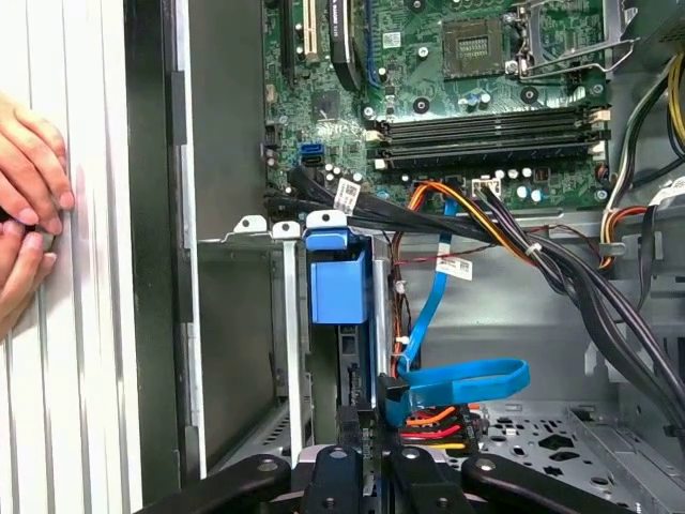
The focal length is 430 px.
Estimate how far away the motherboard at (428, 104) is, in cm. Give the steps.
True size ≈ 24.7 cm
Endpoints: (265, 104), (607, 104)
Apparent size = 607 − 265 = 342 px
Distance = focal length × true size ÷ apparent size = 430 × 24.7 ÷ 342 = 31.1 cm
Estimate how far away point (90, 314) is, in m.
0.39
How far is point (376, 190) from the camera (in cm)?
31.9
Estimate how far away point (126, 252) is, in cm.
38.0
